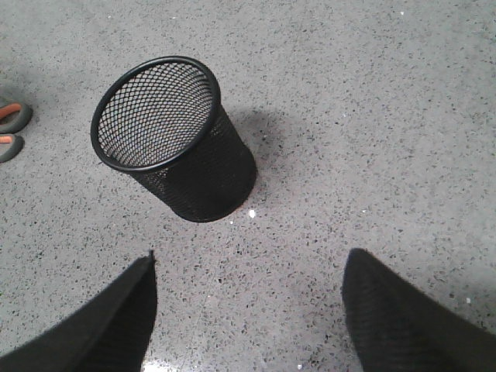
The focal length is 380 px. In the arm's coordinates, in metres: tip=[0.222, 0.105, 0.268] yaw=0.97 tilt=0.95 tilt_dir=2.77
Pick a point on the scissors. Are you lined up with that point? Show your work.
Scissors: at (11, 142)
Spot straight below the gripper: (326, 346)
Gap right in the picture ≈ -0.300 m
Gap up in the picture ≈ 0.214 m
Picture right, in the arm's axes = (cos(yaw), sin(yaw)) = (cos(0.97), sin(0.97)) = (0.565, 0.825)
Picture up, in the arm's axes = (-sin(yaw), cos(yaw)) = (-0.825, 0.565)
Move = gap right · picture right + gap up · picture up = -0.300 · (0.565, 0.825) + 0.214 · (-0.825, 0.565) = (-0.346, -0.127) m
Target = tip + move = (0.222, 0.105) + (-0.346, -0.127) = (-0.124, -0.022) m
Length of the move = √((-0.346)² + (-0.127)²) = 0.369 m
Lined up (within 0.02 m)? 0.369 ≥ 0.02, so no
